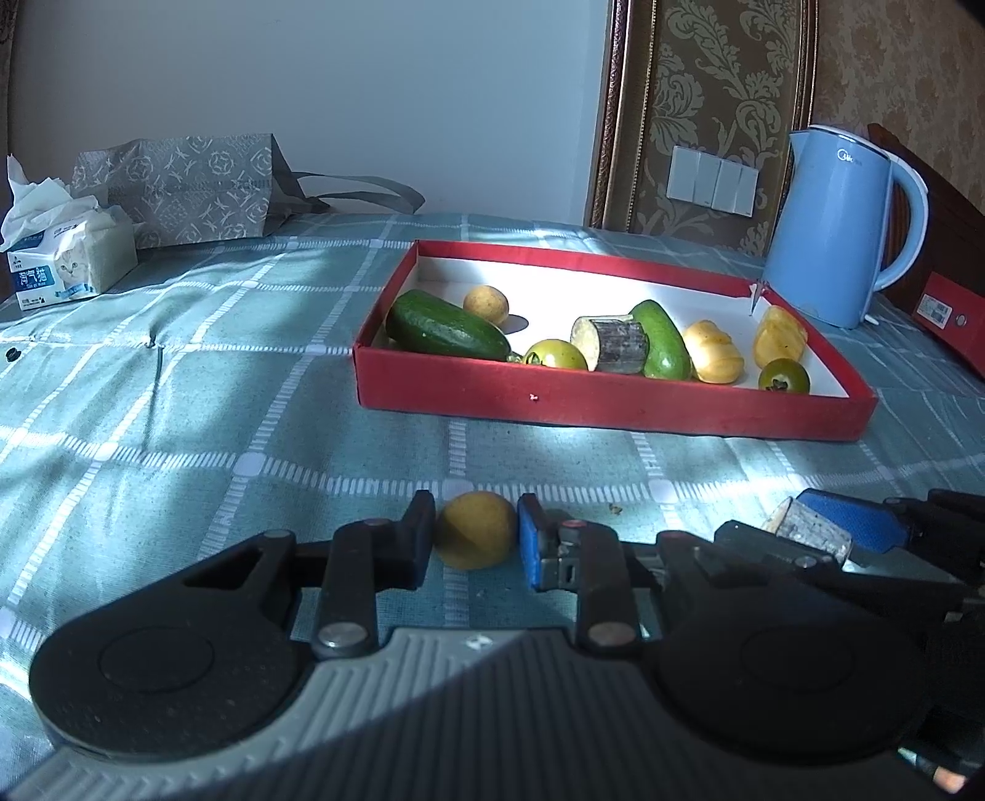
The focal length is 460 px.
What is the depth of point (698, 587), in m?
0.07
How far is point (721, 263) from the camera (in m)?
0.52
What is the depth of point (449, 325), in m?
0.24
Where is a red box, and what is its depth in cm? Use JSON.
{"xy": [593, 284], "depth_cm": 36.0}
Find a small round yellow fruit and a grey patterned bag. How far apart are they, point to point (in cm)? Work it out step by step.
Small round yellow fruit: pixel (477, 524), depth ~ 13.5 cm
Grey patterned bag: pixel (186, 190), depth ~ 39.9 cm
Offset in the image plane ~ 41.8 cm
Depth offset = 39.9 - 13.5 = 26.4 cm
Total distance = sqrt(offset in the image plane**2 + depth offset**2) = sqrt(41.8**2 + 26.4**2) = 49.4 cm
